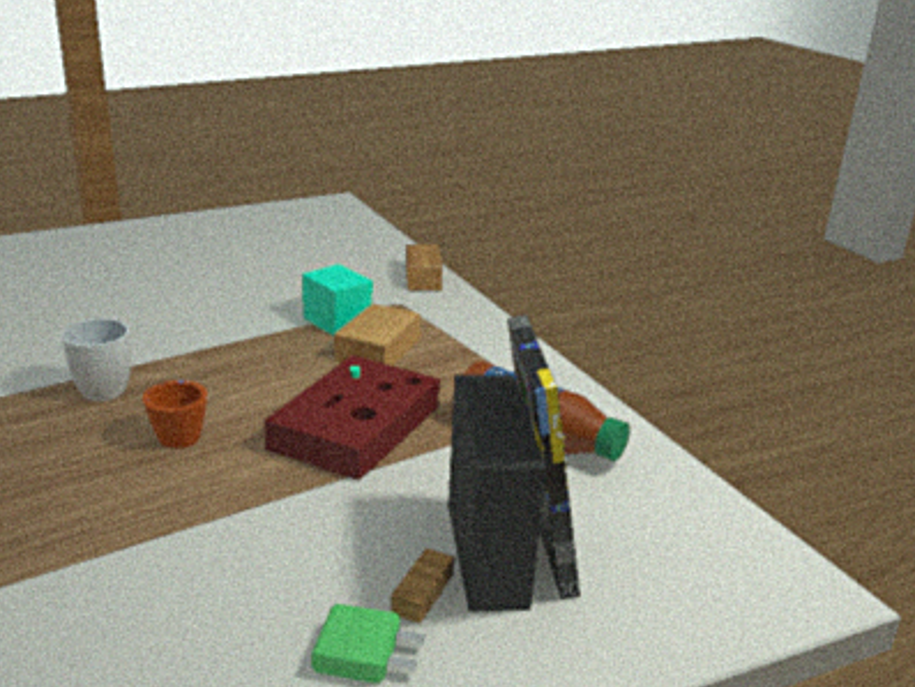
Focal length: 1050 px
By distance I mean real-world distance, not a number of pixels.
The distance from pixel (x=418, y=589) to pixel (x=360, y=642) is 5.6 cm.
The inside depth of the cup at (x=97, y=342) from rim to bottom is 4.9 cm.
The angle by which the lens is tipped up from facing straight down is 64°.
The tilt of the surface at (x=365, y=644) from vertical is 90°.
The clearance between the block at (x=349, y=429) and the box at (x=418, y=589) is 10.5 cm.
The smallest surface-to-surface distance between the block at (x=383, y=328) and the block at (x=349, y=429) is 2.9 cm.
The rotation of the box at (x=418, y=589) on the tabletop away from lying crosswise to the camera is 68°.
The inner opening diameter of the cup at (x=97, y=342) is 4.8 cm.
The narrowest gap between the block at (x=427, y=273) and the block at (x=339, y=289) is 7.9 cm.
